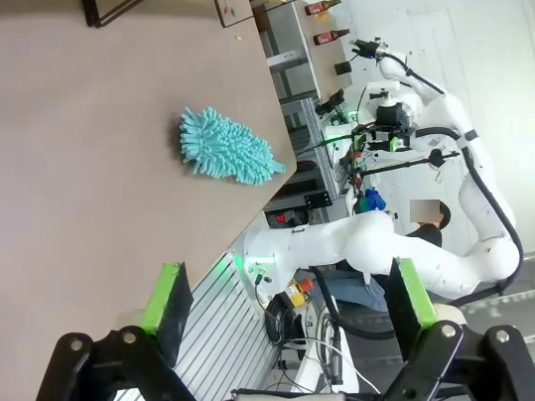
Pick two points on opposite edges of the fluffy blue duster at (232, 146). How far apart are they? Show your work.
Actual size ≈ 10.3 cm
Edge pixels: (226, 176), (237, 123)
Apparent size = √((237 − 226)² + (176 − 123)²) = 54 px
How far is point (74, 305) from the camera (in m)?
0.341
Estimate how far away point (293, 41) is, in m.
2.332
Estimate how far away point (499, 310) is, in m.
2.741
